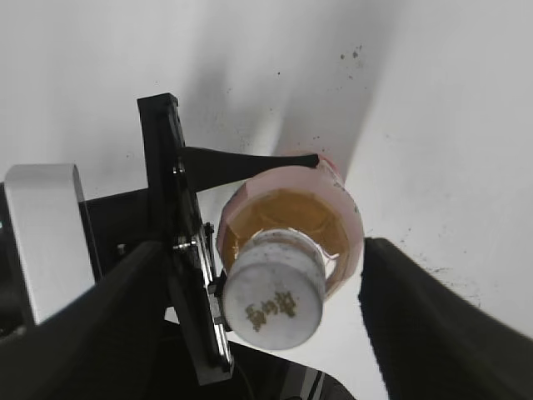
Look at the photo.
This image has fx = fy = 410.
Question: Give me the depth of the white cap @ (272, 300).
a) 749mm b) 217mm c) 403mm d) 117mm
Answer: d

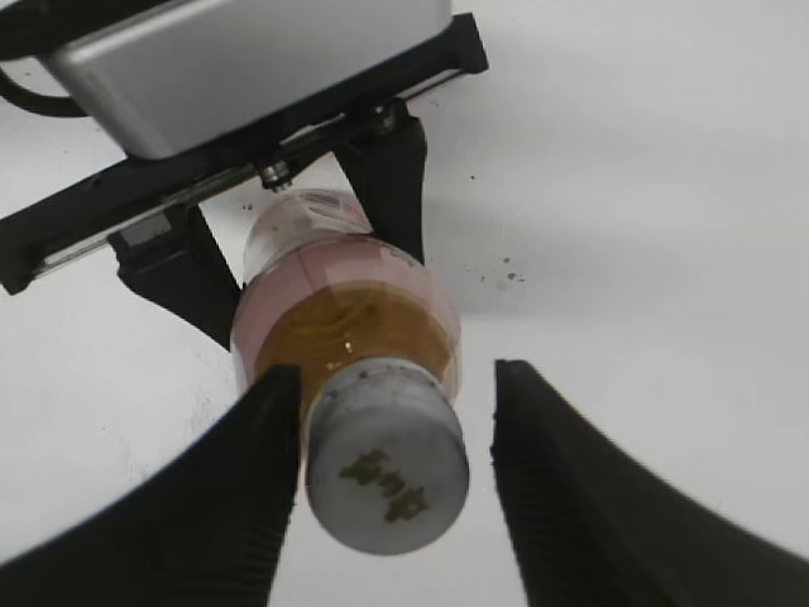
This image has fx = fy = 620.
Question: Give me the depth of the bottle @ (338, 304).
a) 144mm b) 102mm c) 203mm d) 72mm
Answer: a

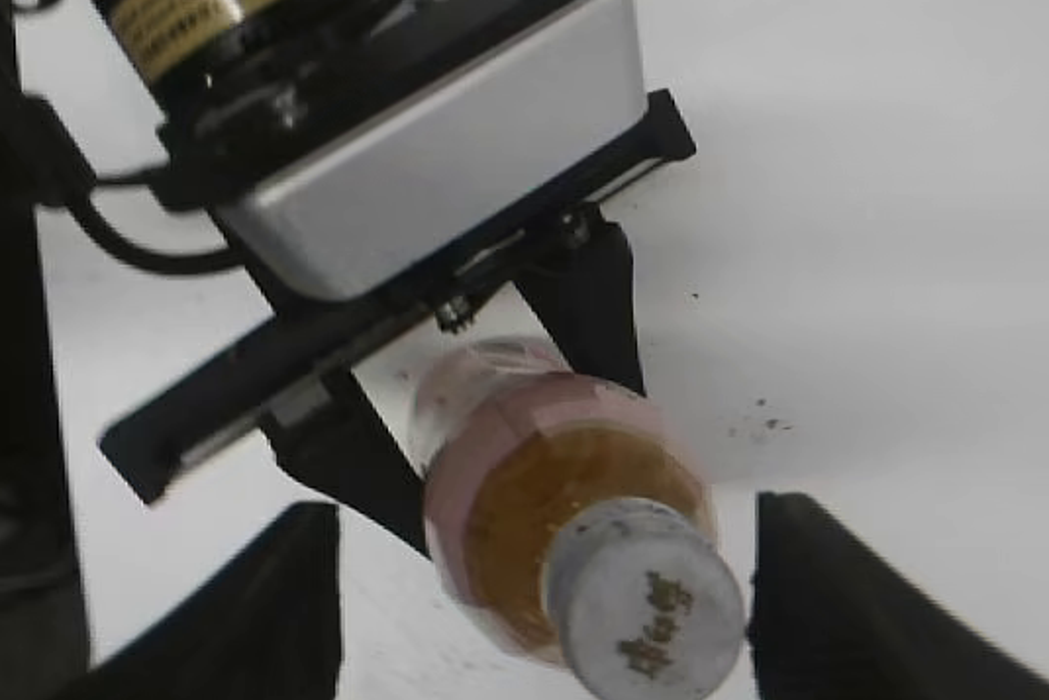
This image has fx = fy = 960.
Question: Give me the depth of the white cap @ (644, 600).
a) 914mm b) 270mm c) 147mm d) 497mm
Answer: c

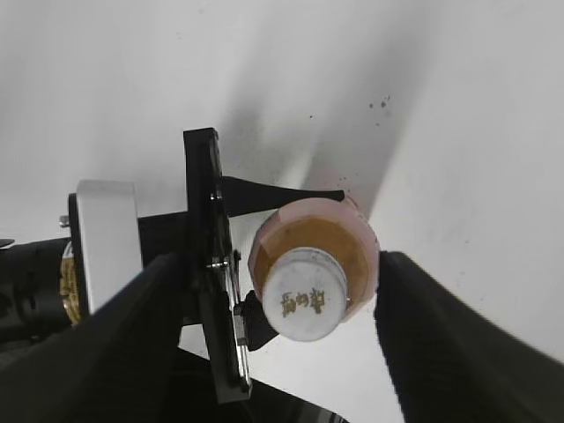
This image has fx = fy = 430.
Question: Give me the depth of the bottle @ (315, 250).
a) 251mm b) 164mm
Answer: b

